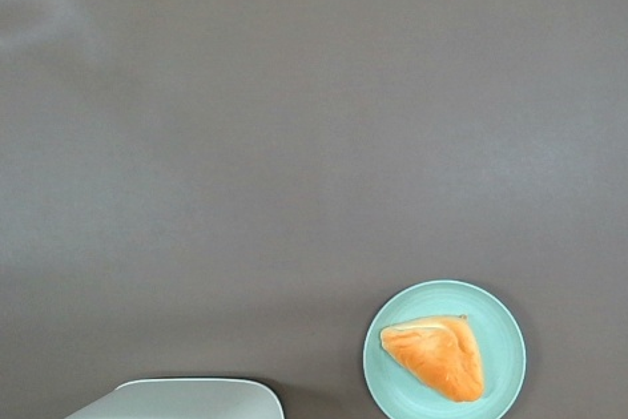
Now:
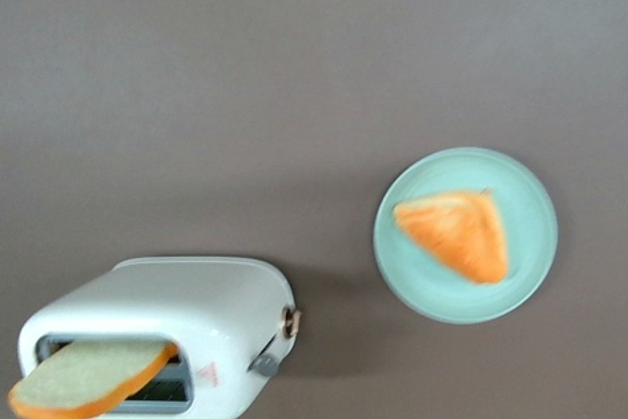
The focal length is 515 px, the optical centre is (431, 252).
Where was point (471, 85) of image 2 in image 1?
[448, 227]
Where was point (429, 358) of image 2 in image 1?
out of view
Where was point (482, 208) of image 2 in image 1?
[459, 331]
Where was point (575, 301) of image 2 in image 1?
[547, 417]
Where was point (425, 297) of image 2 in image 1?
[408, 415]
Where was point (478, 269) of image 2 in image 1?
[457, 387]
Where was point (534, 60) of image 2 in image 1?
[500, 206]
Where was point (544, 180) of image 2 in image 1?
[514, 306]
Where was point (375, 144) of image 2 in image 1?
[365, 275]
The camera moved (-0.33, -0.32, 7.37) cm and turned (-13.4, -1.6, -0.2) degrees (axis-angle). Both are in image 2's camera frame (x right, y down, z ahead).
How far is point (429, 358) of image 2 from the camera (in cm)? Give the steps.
In image 1: out of view, so can't triangulate
Depth by eye ≈ 64.4 cm
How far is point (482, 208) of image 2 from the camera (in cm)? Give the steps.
In image 1: (459, 331)
Lens distortion: small
Corrected for the turn = (459, 331) rotated by (13.4, 1.6, 0.2) degrees = (473, 210)
Shift in x = 473 - 482 = -9 px, too small to triangulate
Depth by eye ≈ 56.0 cm
